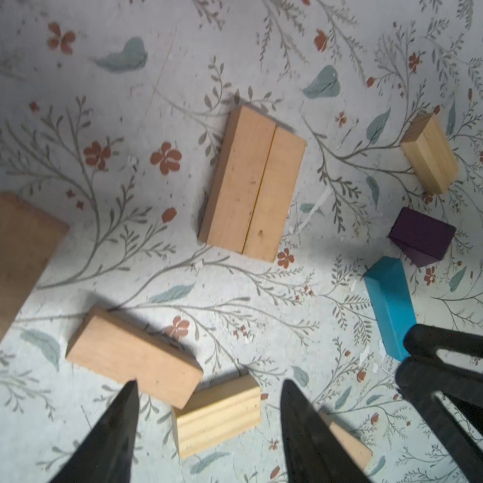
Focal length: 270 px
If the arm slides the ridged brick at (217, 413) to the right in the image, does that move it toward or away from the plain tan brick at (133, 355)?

away from

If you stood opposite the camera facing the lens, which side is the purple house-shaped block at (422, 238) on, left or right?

left

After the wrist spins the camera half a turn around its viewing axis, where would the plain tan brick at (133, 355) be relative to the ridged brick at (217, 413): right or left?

right

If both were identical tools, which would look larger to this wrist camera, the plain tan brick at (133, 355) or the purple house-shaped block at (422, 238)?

the plain tan brick

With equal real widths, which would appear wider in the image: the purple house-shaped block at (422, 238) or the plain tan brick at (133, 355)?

the plain tan brick

